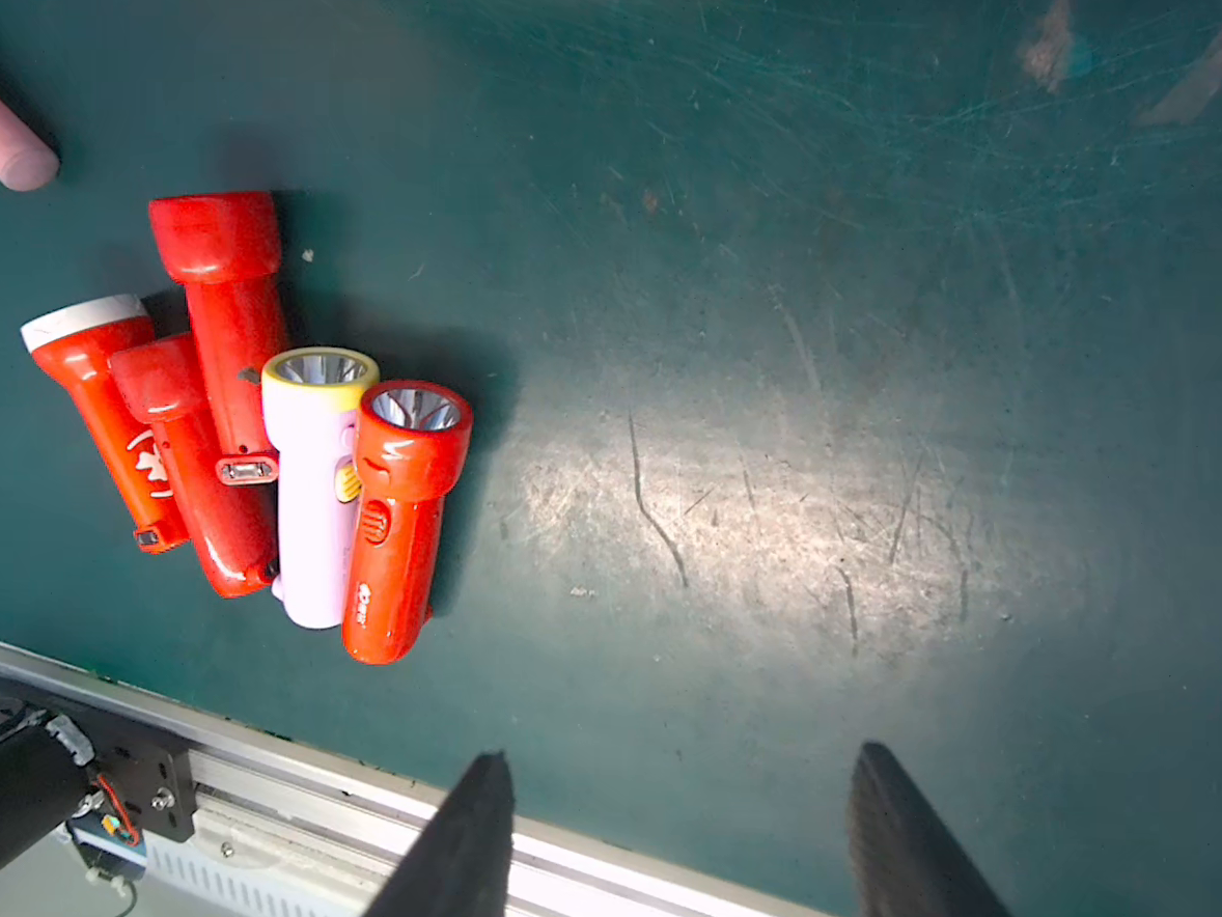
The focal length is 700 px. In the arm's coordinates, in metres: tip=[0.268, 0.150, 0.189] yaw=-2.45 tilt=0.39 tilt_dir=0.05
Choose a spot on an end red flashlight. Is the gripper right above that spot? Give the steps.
End red flashlight: at (215, 233)
Where the gripper would land: (824, 447)
Offset right in the picture ~ -0.245 m
Offset up in the picture ~ 0.072 m
Picture right, in the arm's axes = (cos(yaw), sin(yaw)) = (cos(-2.45), sin(-2.45)) = (-0.770, -0.638)
Picture up, in the arm's axes = (-sin(yaw), cos(yaw)) = (0.638, -0.770)
Move = offset right * picture right + offset up * picture up = -0.245 * (-0.770, -0.638) + 0.072 * (0.638, -0.770) = (0.235, 0.101) m
Goal = tip + move = (0.268, 0.150) + (0.235, 0.101) = (0.503, 0.251) m
Length of the move = sqrt(0.235**2 + 0.101**2) = 0.256 m
Lined up (within 0.02 m)? 0.256 >= 0.02, so no
